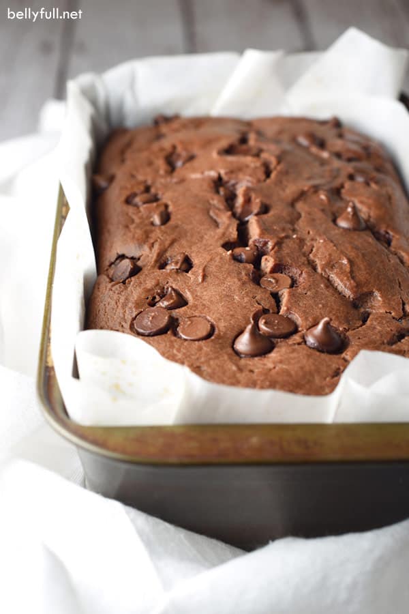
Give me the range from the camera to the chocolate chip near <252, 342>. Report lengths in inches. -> 11.7
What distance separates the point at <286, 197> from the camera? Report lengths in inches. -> 13.7
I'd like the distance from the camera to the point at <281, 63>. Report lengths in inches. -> 16.4
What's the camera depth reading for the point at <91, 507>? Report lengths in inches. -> 11.4
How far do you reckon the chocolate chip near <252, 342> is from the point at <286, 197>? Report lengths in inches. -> 2.7
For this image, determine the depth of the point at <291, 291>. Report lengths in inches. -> 12.3
